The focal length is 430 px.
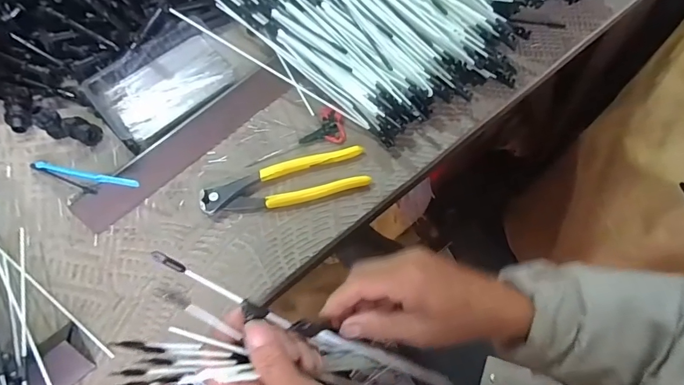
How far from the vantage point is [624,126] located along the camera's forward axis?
65.8 centimetres

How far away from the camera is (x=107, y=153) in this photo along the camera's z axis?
0.495m

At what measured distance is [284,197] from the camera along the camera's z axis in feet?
1.436

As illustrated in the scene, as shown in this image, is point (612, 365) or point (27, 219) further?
point (27, 219)

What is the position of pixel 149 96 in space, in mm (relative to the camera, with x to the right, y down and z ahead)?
(-209, -105, 508)

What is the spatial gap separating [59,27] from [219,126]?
219mm

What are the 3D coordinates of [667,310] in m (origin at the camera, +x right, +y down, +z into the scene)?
(0.253, 0.092, 0.308)

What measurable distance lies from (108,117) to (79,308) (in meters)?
0.202

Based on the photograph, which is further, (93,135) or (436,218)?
(436,218)

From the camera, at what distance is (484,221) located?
3.818ft

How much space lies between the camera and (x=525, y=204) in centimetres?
105.4

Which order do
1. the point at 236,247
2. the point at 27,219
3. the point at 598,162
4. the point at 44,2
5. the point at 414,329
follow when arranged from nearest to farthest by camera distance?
the point at 414,329 < the point at 236,247 < the point at 27,219 < the point at 44,2 < the point at 598,162

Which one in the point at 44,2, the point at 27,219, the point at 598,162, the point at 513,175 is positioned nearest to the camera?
the point at 27,219

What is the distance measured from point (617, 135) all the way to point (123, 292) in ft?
2.374

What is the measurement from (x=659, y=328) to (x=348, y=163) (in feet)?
1.013

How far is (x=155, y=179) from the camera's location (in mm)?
464

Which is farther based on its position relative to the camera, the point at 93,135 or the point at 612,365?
the point at 93,135

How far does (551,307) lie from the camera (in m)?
0.303

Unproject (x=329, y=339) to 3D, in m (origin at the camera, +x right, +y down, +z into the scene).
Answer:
(-0.008, 0.105, 0.307)

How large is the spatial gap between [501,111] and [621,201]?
1.137 ft

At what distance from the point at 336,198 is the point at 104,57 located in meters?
0.313

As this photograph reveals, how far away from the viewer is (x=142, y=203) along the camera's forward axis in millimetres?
462

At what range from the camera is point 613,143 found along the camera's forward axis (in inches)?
26.69
